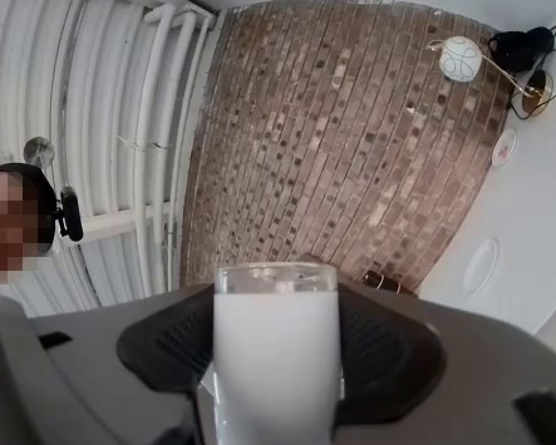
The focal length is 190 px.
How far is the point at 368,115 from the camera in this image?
2.246ft

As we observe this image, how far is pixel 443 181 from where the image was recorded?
1.974ft

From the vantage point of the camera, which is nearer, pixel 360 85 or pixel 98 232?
pixel 360 85

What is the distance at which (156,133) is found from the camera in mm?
1182

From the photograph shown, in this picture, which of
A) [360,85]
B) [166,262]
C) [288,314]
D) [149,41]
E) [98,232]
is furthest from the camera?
[166,262]

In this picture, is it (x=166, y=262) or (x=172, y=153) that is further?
(x=166, y=262)

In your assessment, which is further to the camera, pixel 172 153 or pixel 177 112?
pixel 172 153

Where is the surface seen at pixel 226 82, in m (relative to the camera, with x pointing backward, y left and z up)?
(-1.040, 0.349, 0.936)

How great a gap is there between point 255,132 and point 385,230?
2.844ft

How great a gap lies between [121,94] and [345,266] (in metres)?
1.918

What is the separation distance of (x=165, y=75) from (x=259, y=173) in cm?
103.1

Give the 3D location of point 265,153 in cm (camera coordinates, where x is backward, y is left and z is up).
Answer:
(-102.5, 7.1, 39.0)

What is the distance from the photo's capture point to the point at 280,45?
2.538ft

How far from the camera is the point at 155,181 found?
51.23 inches

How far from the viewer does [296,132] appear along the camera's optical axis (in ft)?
2.906

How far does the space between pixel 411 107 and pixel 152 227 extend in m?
2.050

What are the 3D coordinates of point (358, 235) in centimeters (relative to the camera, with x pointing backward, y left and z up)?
(-86.6, -37.7, -6.5)

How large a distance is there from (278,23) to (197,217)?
155.3 centimetres

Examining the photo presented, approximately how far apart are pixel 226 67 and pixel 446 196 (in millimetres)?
1461

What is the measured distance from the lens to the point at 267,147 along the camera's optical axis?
1.005m

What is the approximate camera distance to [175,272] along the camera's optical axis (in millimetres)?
2199

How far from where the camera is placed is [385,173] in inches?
28.38

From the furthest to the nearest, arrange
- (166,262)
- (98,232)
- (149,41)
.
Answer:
1. (166,262)
2. (98,232)
3. (149,41)
